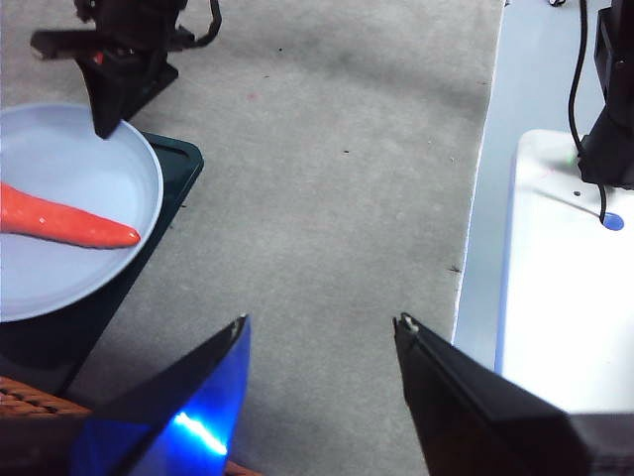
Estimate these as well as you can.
Say how the jaws should travel, in their own frame, to arrive at the dark tray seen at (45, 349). Measure in inches. Just the number. Use signs: + is right and down and forward.
Answer: -8.3, +5.0, +7.2
Please estimate how far the carrot lies ahead of the gripper tips along its pointing axis. Measure in inches. Just the number.
Answer: 9.5
how far do I still have to push forward to be even with the plate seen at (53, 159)
Measure in inches. Just the number.
Answer: 12.2
Does aligning the hand with the carrot involve moving right?
Answer: No
How far left or right of the fingertips is the plate, in inches? Just the number. Positive means right.
Answer: -9.9
